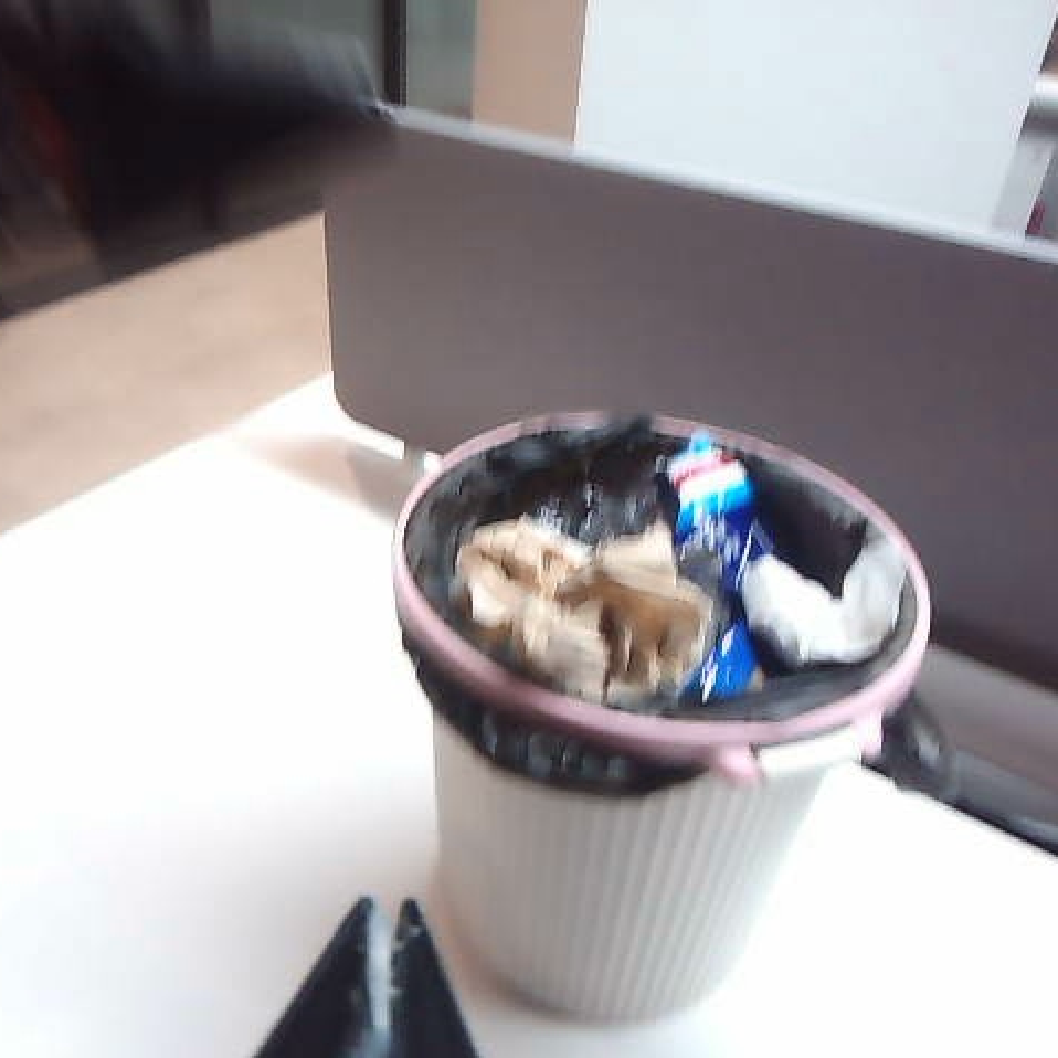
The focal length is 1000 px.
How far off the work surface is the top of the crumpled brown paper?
Its top is 306 millimeters up.
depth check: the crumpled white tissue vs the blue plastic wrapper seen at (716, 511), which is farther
That's the blue plastic wrapper.
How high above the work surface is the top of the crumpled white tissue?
Its top is 273 millimeters up.
